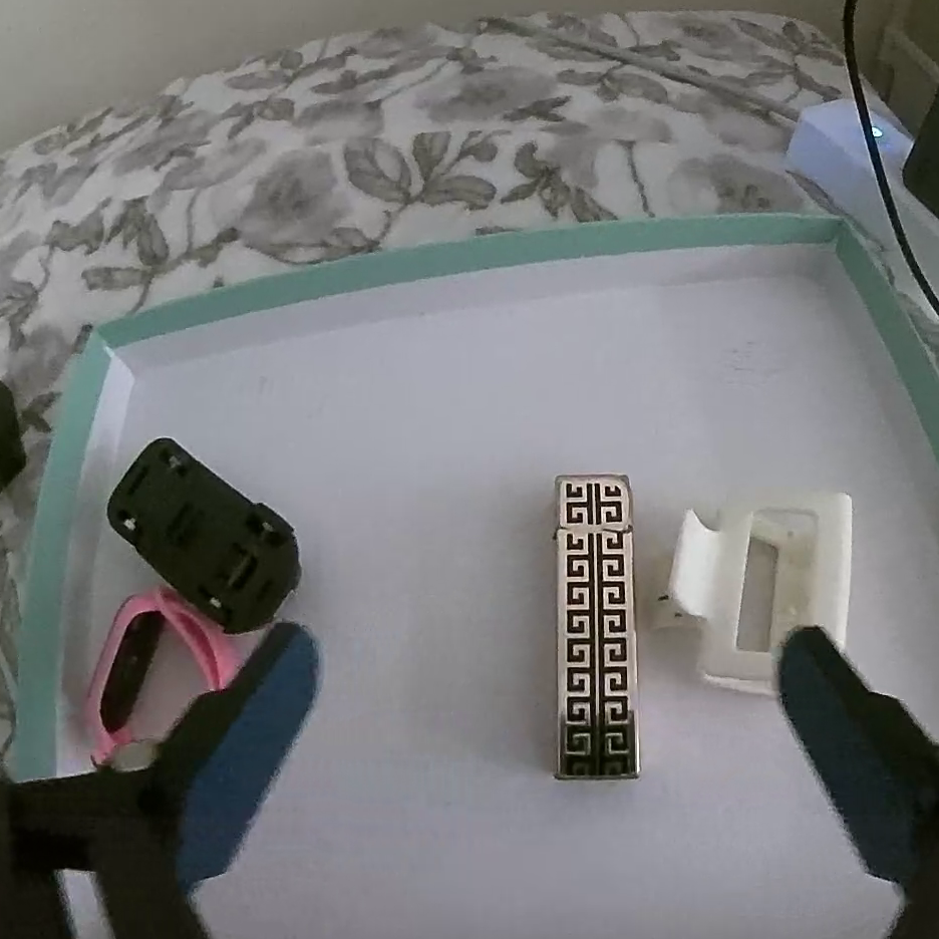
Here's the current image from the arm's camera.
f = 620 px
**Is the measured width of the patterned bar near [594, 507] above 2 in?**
no

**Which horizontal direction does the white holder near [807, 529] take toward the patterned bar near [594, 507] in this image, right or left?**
left

